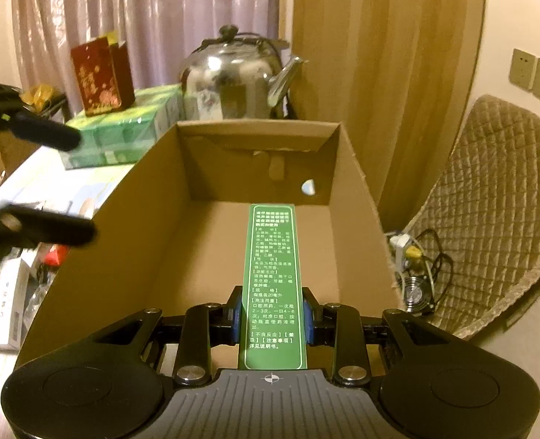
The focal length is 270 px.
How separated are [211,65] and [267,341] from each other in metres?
0.501

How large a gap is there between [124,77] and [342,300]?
1.860ft

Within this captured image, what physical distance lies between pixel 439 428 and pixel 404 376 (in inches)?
0.72

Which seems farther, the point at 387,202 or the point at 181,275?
the point at 387,202

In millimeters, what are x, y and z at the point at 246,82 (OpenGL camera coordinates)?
(-43, 251, -461)

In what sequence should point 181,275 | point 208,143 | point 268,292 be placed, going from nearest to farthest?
point 268,292, point 181,275, point 208,143

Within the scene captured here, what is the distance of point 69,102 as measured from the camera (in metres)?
1.284

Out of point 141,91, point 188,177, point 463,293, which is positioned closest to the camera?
point 188,177

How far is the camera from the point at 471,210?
1.662 feet

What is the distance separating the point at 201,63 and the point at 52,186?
0.404m

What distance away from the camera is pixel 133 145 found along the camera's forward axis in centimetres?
46.6

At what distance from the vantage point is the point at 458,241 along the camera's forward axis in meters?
0.544

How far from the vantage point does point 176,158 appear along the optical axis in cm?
33.8

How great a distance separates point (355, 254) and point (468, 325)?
1.486 ft

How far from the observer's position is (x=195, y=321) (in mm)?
82

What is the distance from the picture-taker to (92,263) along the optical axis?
178 mm

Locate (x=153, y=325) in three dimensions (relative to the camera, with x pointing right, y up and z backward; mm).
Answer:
(-37, -33, -76)

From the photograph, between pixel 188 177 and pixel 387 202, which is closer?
pixel 188 177

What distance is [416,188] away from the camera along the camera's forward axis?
2.549ft

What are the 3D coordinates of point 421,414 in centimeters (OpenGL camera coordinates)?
(3.0, -3.8, -3.8)

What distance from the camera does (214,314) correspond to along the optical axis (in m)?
0.097

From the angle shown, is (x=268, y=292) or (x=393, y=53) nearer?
(x=268, y=292)

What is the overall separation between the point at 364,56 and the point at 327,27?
0.354 feet
